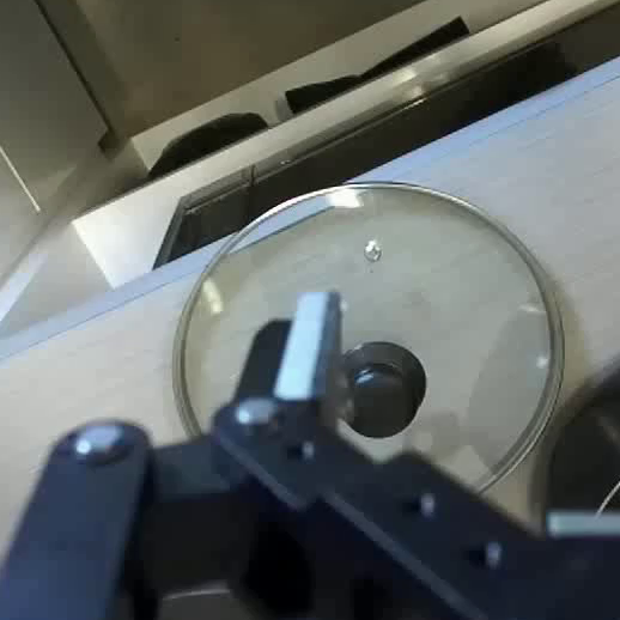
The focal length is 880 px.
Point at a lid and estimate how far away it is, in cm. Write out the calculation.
Pixel: (451, 318)
Opposite edges: (195, 288), (559, 360)
Apparent size = sqrt((559 - 195)**2 + (360 - 288)**2) = 371 px
Actual size ~ 23.8 cm
Distance = focal length * actual size / apparent size = 880 * 23.8 / 371 = 56.5 cm
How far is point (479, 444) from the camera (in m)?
0.59
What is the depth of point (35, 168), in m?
1.02
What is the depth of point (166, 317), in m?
0.55
